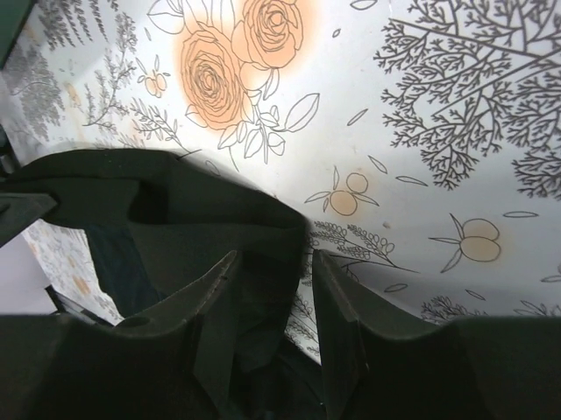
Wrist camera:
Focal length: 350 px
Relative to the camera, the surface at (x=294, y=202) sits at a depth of 15 cm.
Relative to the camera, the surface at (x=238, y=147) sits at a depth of 15 cm.
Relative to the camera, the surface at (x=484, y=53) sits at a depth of 8 cm.
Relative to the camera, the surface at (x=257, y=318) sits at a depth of 17 cm.
